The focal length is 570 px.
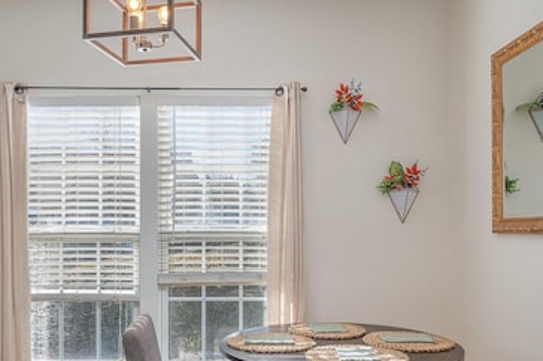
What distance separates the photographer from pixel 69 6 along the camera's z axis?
3.55m

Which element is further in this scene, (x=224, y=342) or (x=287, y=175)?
(x=287, y=175)

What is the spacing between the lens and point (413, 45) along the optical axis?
3684 mm

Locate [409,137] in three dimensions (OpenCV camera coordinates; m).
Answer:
(0.85, -0.26, 3.63)

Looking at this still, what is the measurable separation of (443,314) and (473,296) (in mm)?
338

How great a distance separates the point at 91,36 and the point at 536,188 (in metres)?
1.96

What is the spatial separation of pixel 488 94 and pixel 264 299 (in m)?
1.72

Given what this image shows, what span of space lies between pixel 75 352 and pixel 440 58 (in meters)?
2.96

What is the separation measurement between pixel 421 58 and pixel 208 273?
1892 mm

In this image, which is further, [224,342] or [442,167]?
[442,167]

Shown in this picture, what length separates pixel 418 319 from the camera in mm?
3530

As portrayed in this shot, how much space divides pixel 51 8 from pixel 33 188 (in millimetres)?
1127

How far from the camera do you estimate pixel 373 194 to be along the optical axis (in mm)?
3583

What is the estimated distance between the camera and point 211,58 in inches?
141

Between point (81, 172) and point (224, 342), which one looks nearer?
point (224, 342)

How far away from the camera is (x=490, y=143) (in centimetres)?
309

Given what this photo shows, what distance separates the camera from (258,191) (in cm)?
355

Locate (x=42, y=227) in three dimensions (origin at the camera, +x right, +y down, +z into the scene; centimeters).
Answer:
(-144, 29, 345)

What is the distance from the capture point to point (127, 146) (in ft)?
11.5

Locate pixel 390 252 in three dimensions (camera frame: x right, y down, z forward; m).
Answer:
(0.74, 0.46, 3.56)

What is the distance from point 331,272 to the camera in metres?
3.51
